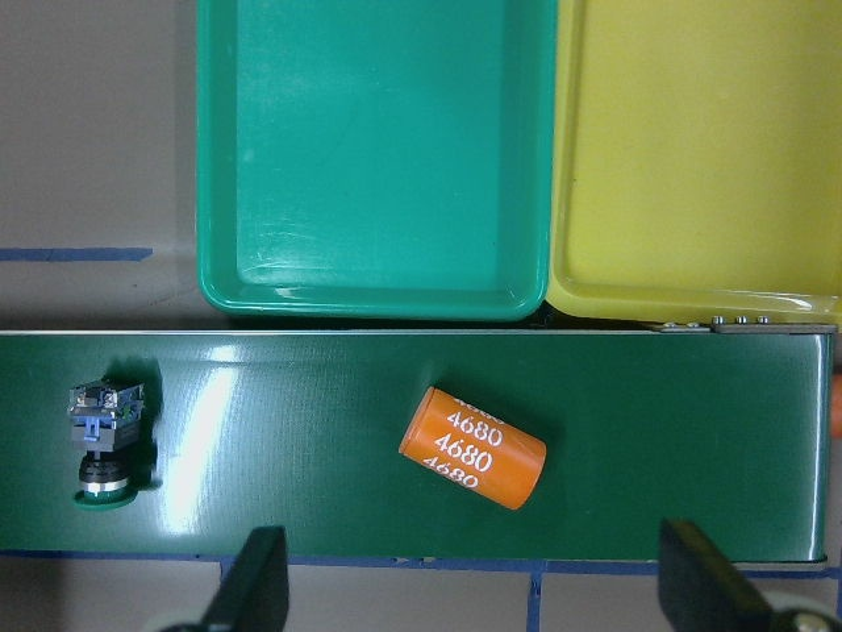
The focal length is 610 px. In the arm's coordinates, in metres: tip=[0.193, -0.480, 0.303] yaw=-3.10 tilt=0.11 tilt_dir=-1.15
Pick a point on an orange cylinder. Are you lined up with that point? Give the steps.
Orange cylinder: at (451, 437)
Where the gripper would land: (458, 404)
Error right in the picture ≈ -0.005 m
Error up in the picture ≈ -0.020 m
Picture right, in the arm's axes = (cos(yaw), sin(yaw)) = (cos(-3.10), sin(-3.10)) = (-0.999, -0.042)
Picture up, in the arm's axes = (-sin(yaw), cos(yaw)) = (0.042, -0.999)
Move = error right × picture right + error up × picture up = -0.005 × (-0.999, -0.042) + (-0.020) × (0.042, -0.999) = (0.004, 0.020) m
Goal = tip + move = (0.193, -0.480) + (0.004, 0.020) = (0.197, -0.460) m
Length of the move = √(0.004² + 0.020²) = 0.02040 m
Lined up (within 0.02 m)? 0.02040 ≥ 0.02, so no
